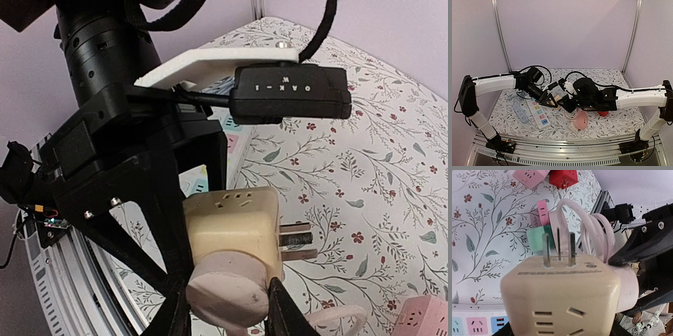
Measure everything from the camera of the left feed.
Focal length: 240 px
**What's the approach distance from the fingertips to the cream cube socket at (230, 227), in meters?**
0.017 m.

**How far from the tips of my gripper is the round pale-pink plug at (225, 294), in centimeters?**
1.1 cm.

